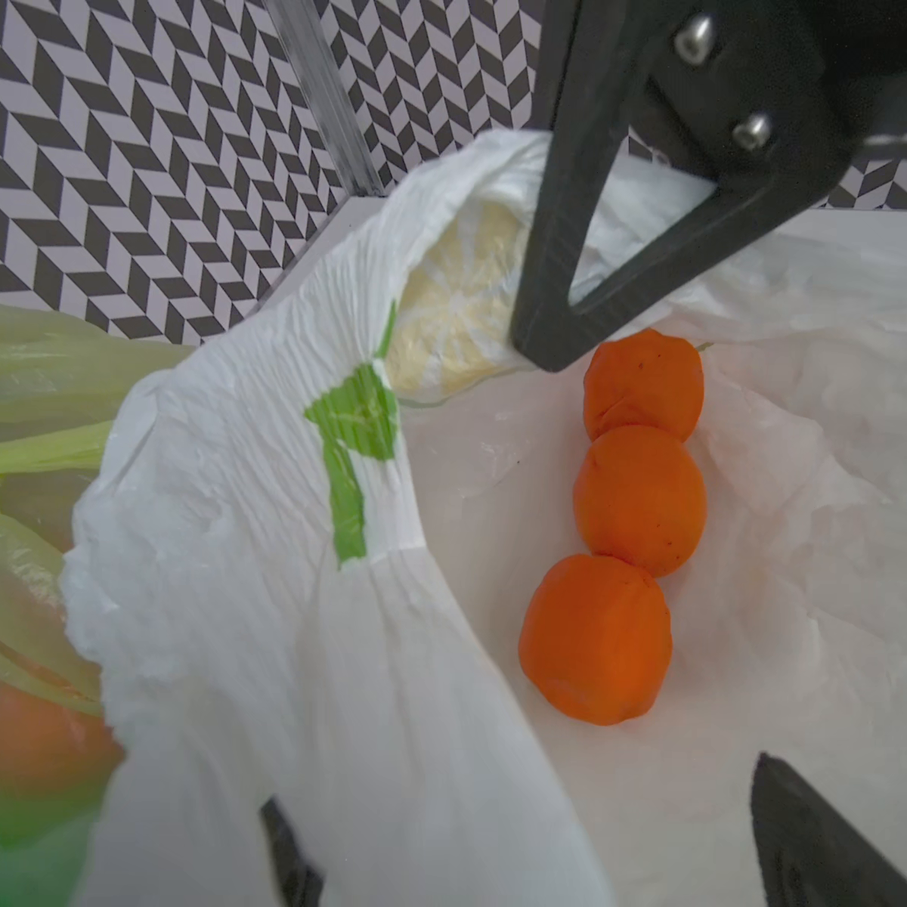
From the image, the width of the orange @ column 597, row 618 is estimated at 6.7 centimeters.
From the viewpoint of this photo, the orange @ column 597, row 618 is 22.2 centimeters away.
